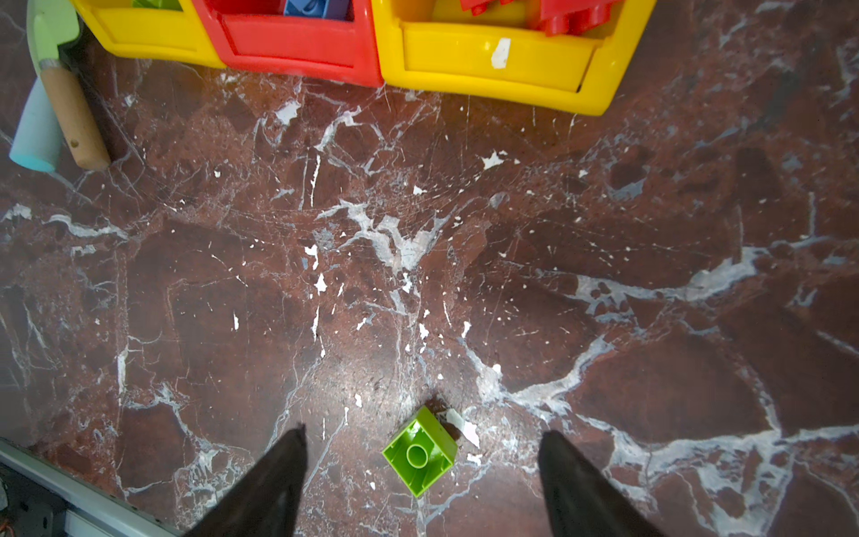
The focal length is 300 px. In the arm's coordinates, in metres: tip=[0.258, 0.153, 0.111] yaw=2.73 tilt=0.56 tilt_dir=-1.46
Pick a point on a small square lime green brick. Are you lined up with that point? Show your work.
Small square lime green brick: pixel (418, 453)
Spot straight below the gripper: (463, 356)
Offset right in the image ≈ -0.024 m
Offset up in the image ≈ -0.052 m
Image right, in the arm's axes = (cos(yaw), sin(yaw)) = (cos(2.73), sin(2.73)) = (-0.916, 0.400)
Image up, in the arm's axes = (-sin(yaw), cos(yaw)) = (-0.400, -0.916)
Move = offset right × image right + offset up × image up = -0.024 × (-0.916, 0.400) + (-0.052) × (-0.400, -0.916) = (0.043, 0.038) m
Goal = tip + move = (0.258, 0.153) + (0.043, 0.038) = (0.301, 0.191) m
Length of the move = √(0.043² + 0.038²) = 0.057 m
Lined up (within 0.02 m)? 0.057 ≥ 0.02, so no
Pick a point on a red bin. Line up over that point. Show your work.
Red bin: pixel (264, 41)
Spot straight below the gripper: (463, 356)
Offset right in the image ≈ -0.116 m
Offset up in the image ≈ 0.183 m
Image right, in the arm's axes = (cos(yaw), sin(yaw)) = (cos(2.73), sin(2.73)) = (-0.916, 0.400)
Image up, in the arm's axes = (-sin(yaw), cos(yaw)) = (-0.400, -0.916)
Move = offset right × image right + offset up × image up = -0.116 × (-0.916, 0.400) + 0.183 × (-0.400, -0.916) = (0.033, -0.214) m
Goal = tip + move = (0.258, 0.153) + (0.033, -0.214) = (0.291, -0.061) m
Length of the move = √(0.033² + (-0.214)²) = 0.217 m
Lined up already (within 0.02 m)? 0.217 ≥ 0.02, so no
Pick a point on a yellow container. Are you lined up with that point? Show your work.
Yellow container: pixel (451, 51)
Spot straight below the gripper: (463, 356)
Offset right in the image ≈ 0.001 m
Offset up in the image ≈ 0.154 m
Image right, in the arm's axes = (cos(yaw), sin(yaw)) = (cos(2.73), sin(2.73)) = (-0.916, 0.400)
Image up, in the arm's axes = (-sin(yaw), cos(yaw)) = (-0.400, -0.916)
Move = offset right × image right + offset up × image up = 0.001 × (-0.916, 0.400) + 0.154 × (-0.400, -0.916) = (-0.063, -0.141) m
Goal = tip + move = (0.258, 0.153) + (-0.063, -0.141) = (0.195, 0.012) m
Length of the move = √((-0.063)² + (-0.141)²) = 0.154 m
Lined up (within 0.02 m)? 0.154 ≥ 0.02, so no
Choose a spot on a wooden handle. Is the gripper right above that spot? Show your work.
Wooden handle: pixel (82, 135)
Spot straight below the gripper: (463, 356)
Offset right in the image ≈ -0.326 m
Offset up in the image ≈ 0.162 m
Image right, in the arm's axes = (cos(yaw), sin(yaw)) = (cos(2.73), sin(2.73)) = (-0.916, 0.400)
Image up, in the arm's axes = (-sin(yaw), cos(yaw)) = (-0.400, -0.916)
Move = offset right × image right + offset up × image up = -0.326 × (-0.916, 0.400) + 0.162 × (-0.400, -0.916) = (0.234, -0.279) m
Goal = tip + move = (0.258, 0.153) + (0.234, -0.279) = (0.492, -0.126) m
Length of the move = √(0.234² + (-0.279)²) = 0.364 m
Lined up (within 0.02 m)? 0.364 ≥ 0.02, so no
